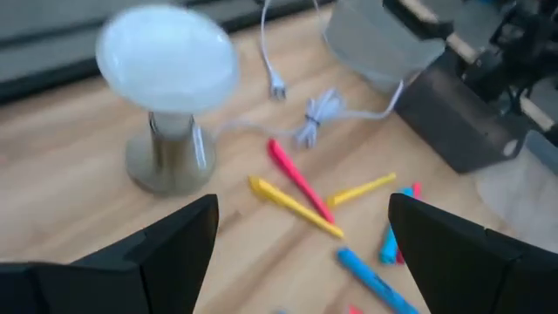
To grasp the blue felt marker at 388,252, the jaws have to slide right.
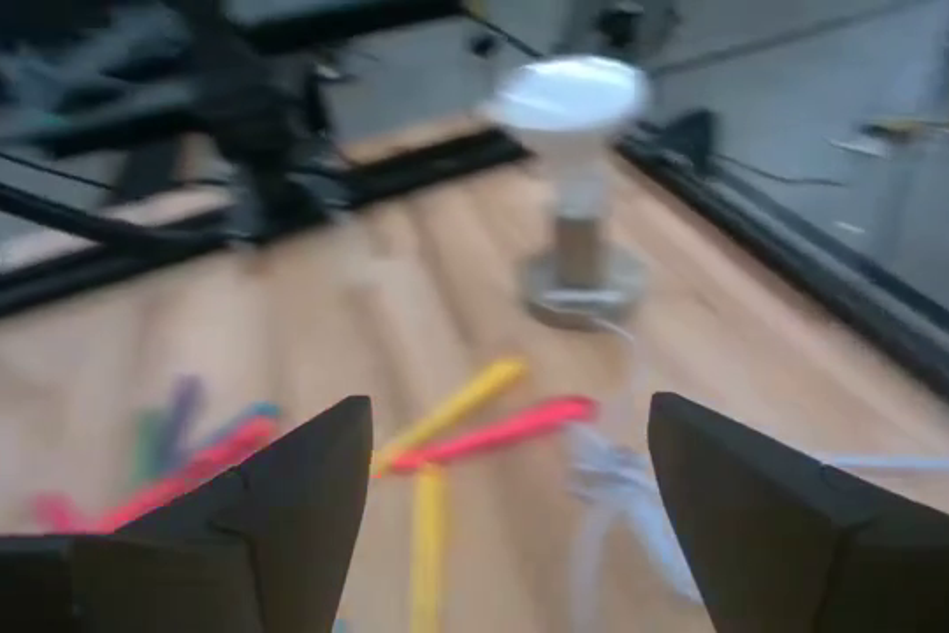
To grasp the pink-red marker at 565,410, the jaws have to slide right.
